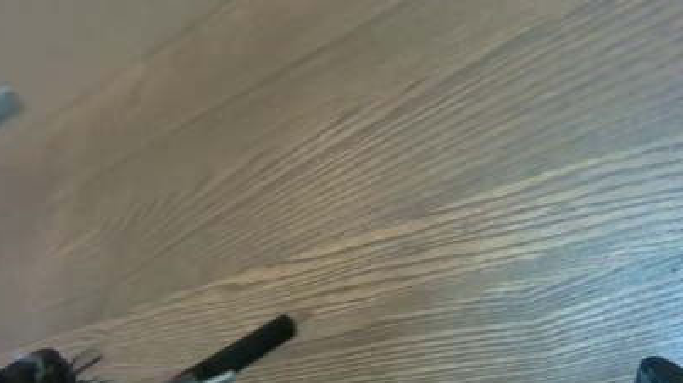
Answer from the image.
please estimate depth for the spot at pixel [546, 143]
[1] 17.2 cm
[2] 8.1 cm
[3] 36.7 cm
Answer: 3
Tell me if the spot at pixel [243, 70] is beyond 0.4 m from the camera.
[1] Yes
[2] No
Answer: 1
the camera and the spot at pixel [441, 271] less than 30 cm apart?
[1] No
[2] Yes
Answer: 1
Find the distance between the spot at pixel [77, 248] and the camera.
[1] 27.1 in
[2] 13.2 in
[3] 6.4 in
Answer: 1
